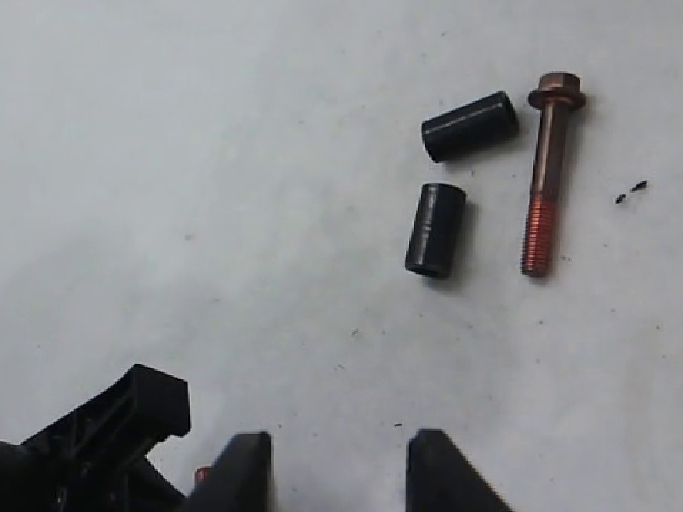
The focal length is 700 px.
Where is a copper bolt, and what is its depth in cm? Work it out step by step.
Position in the image: (558, 96)
Endpoints: (521, 262), (562, 73)
Apparent span = √((562 - 521)² + (262 - 73)²) = 193 px
Actual span ≈ 6.8 cm
Distance from the camera = focal length × actual span / apparent span = 700 × 6.8 / 193 = 24.7 cm
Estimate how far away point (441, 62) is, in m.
0.293
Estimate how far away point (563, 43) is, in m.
0.265
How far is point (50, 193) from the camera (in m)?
0.427
